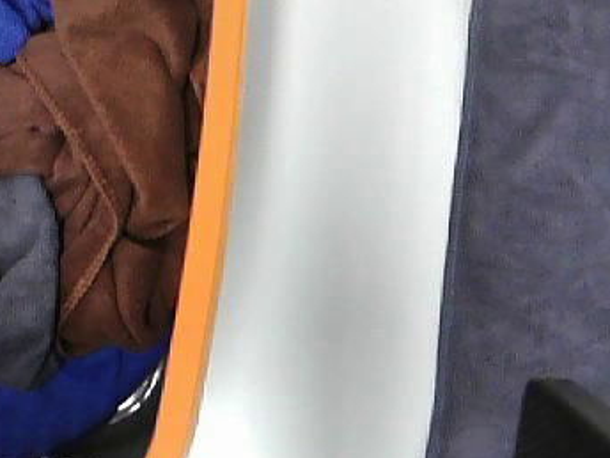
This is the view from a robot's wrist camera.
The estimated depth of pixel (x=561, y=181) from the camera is 45.6 cm.
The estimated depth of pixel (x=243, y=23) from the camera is 26.1 cm.
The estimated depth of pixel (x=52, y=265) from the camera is 35.5 cm.
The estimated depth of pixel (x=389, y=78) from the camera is 45.7 cm.
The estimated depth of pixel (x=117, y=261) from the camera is 36.2 cm.
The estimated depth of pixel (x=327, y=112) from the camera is 45.1 cm.
